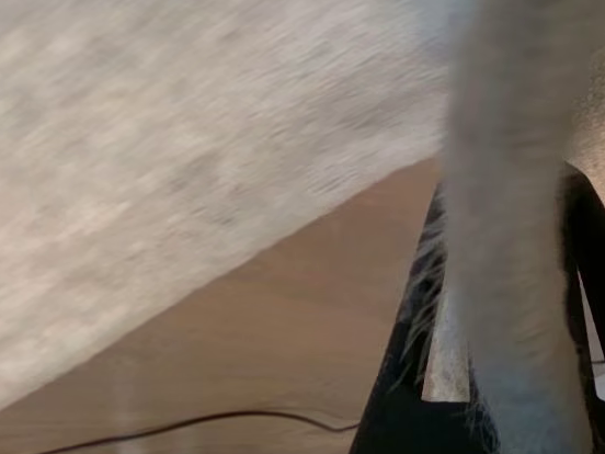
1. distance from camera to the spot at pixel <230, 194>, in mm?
~437 mm
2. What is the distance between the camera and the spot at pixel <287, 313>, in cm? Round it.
~62 cm
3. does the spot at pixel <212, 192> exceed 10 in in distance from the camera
Yes
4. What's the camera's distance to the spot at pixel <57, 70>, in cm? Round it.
~32 cm
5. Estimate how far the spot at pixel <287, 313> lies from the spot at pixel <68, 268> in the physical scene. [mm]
~205 mm
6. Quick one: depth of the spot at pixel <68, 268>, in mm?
~471 mm
